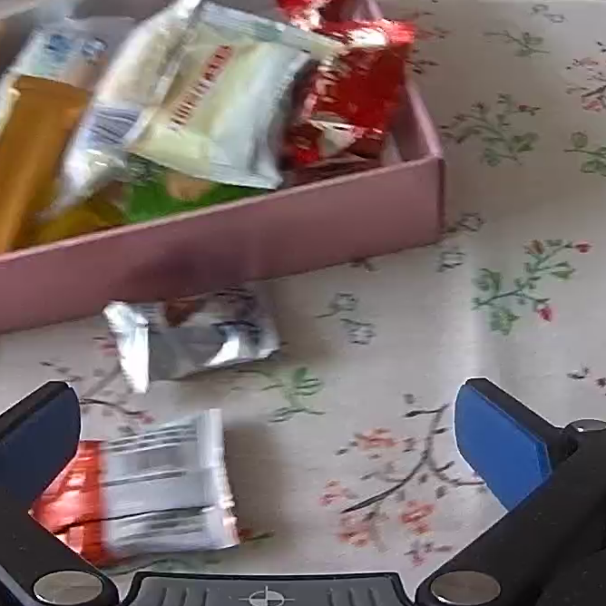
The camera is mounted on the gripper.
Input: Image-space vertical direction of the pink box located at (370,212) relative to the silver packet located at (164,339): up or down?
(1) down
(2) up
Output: (2)
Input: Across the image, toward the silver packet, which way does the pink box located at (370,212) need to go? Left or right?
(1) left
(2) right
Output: (1)
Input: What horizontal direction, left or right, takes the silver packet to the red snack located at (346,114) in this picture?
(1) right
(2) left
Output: (1)
